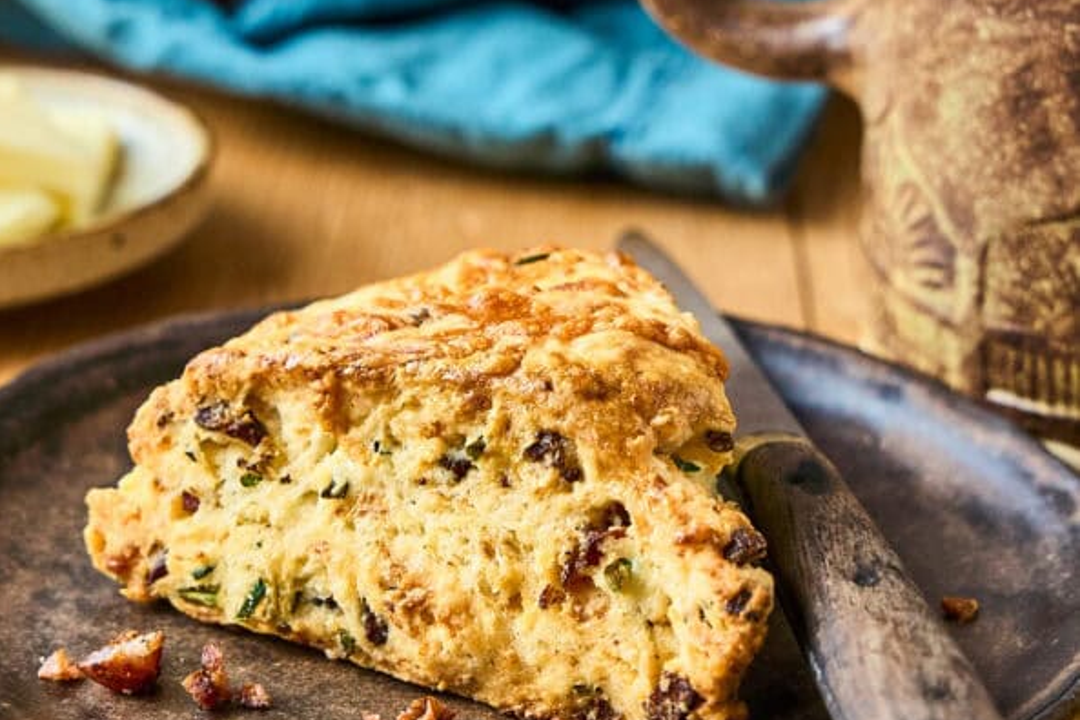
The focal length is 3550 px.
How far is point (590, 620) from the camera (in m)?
0.563
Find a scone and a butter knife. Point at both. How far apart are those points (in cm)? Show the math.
Scone: pixel (463, 496), depth ≈ 57.5 cm
Butter knife: pixel (853, 598), depth ≈ 53.9 cm
Difference in the image plane ≈ 6.0 cm
Depth difference = 57.5 - 53.9 = 3.6 cm
Total distance = √(difference in the image plane² + depth difference²) = √(6.0² + 3.6²) = 7.0 cm
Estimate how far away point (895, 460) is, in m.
0.629
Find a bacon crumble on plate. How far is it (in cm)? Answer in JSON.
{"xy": [112, 664], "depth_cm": 56.8}
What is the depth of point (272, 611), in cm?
58.5
